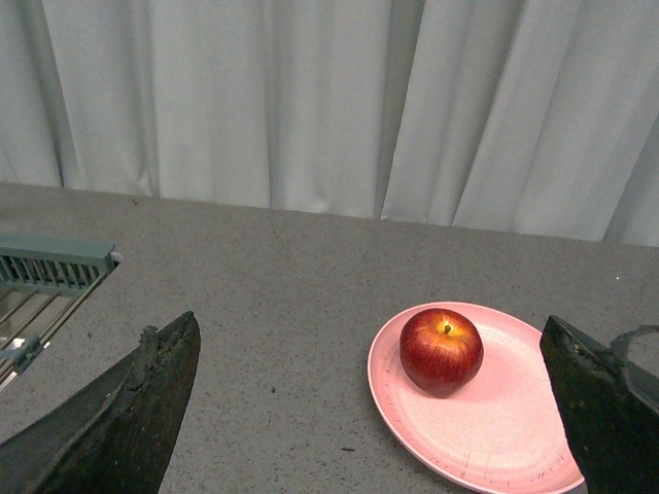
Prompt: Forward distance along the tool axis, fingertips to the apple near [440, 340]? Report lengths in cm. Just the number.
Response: 21.3

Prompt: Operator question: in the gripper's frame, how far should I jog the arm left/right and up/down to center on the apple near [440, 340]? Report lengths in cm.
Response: 9.5 to the right; 19.5 down

